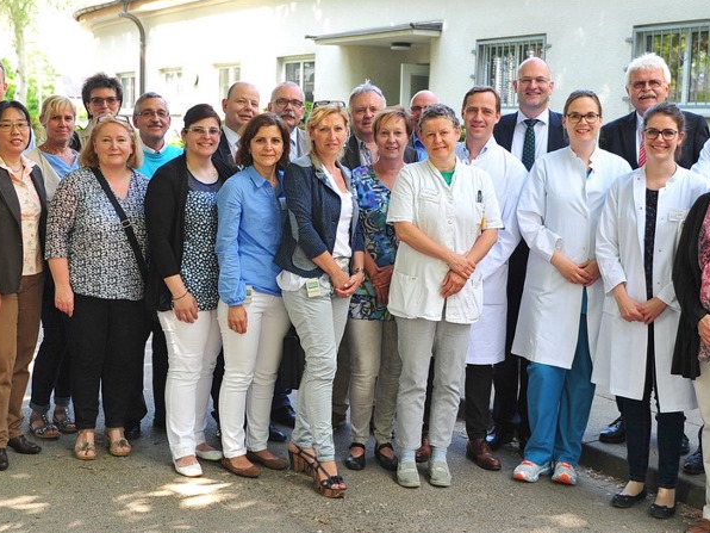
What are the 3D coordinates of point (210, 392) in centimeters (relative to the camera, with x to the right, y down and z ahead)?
(-91, 80, 648)

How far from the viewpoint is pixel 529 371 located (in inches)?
235

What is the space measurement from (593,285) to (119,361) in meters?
2.83

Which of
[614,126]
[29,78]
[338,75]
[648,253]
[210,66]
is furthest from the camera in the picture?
[29,78]

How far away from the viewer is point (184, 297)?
5.77m

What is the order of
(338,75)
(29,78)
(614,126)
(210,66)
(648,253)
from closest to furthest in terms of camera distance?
(648,253), (614,126), (338,75), (210,66), (29,78)

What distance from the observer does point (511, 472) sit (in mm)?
6106

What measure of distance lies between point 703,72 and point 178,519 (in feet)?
26.5

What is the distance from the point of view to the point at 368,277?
5873 millimetres

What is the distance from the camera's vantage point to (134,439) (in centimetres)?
661

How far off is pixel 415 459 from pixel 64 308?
223 cm

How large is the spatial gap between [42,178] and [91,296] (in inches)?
32.2

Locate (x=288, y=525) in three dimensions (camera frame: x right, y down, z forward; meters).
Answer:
(-0.34, 1.32, 5.24)

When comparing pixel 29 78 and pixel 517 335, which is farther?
pixel 29 78

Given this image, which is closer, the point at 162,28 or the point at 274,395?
the point at 274,395

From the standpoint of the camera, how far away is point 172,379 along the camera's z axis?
598cm

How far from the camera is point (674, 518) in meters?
5.45

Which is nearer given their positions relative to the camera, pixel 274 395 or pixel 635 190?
pixel 635 190

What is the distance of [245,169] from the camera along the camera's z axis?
5.80 metres

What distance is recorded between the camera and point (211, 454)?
6.18m

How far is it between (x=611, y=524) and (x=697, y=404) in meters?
0.78

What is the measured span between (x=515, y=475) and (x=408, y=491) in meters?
0.67

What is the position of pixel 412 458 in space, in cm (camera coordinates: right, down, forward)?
(34, 111, 592)
